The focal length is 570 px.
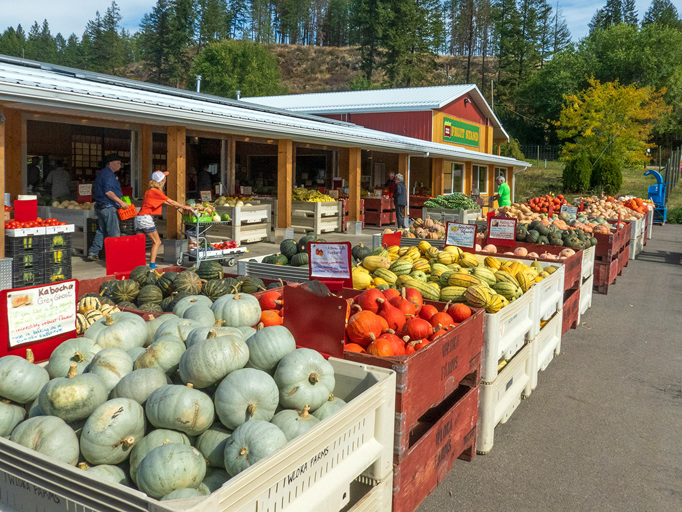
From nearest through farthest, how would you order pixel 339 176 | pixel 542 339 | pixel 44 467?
1. pixel 44 467
2. pixel 542 339
3. pixel 339 176

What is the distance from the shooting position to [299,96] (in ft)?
106

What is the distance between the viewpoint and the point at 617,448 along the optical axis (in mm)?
4112

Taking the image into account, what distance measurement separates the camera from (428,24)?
60811mm

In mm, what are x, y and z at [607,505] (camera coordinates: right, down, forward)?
(1582, 1476, 3378)

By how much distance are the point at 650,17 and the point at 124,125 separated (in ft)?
271

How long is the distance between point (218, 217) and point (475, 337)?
701cm

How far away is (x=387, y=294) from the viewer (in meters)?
3.93

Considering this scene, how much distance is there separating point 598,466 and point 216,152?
17251 mm

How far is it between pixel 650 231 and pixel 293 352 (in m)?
20.1

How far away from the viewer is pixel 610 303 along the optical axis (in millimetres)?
9107

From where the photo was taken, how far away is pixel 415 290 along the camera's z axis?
410cm

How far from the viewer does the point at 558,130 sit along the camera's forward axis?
4649 cm

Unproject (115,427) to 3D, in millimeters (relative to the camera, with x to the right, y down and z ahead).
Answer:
(-826, 627, 2079)

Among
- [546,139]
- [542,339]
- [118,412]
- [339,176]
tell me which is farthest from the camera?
[546,139]

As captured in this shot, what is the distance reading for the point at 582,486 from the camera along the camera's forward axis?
11.8 feet

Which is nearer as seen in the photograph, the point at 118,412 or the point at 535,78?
the point at 118,412

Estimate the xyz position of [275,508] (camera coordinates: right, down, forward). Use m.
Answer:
(-0.22, 0.84, 1.89)

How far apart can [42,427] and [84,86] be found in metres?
8.85

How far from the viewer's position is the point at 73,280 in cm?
314

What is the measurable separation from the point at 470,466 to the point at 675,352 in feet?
12.9

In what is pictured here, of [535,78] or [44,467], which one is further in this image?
[535,78]

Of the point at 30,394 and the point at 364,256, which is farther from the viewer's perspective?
the point at 364,256
